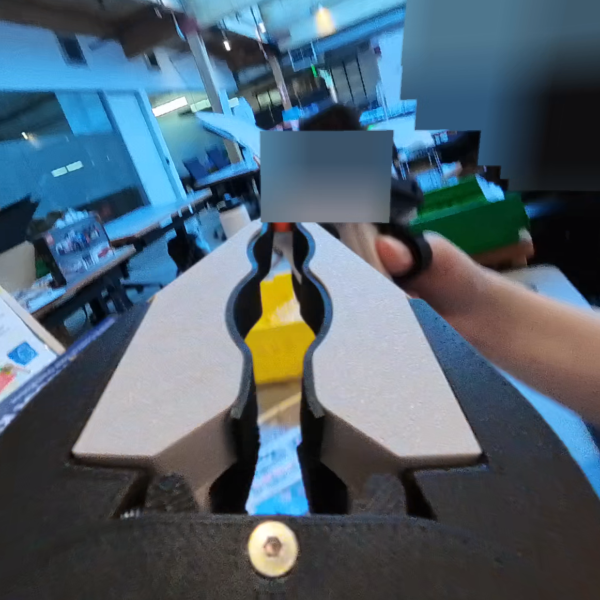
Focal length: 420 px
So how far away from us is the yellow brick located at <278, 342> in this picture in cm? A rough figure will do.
63
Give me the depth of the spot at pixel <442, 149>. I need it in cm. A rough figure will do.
167
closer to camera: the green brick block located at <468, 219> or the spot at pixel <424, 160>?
green brick block located at <468, 219>
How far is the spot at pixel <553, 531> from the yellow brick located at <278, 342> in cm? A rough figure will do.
57
